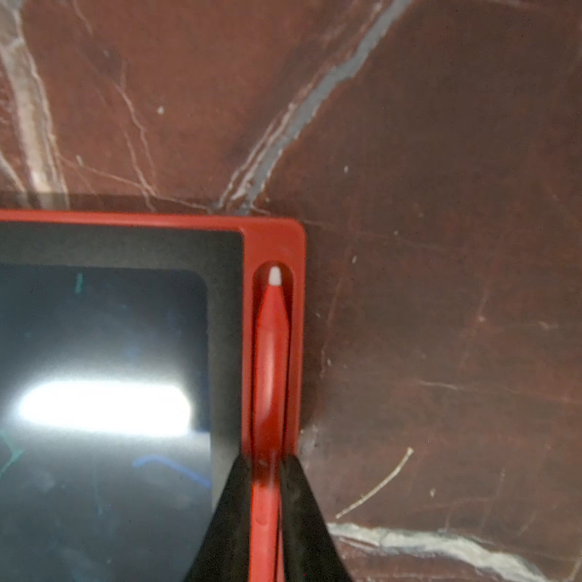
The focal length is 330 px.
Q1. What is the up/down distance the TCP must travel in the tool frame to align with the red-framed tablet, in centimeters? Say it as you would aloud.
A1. Six centimetres up.

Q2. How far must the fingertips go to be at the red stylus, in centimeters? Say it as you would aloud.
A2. Three centimetres.

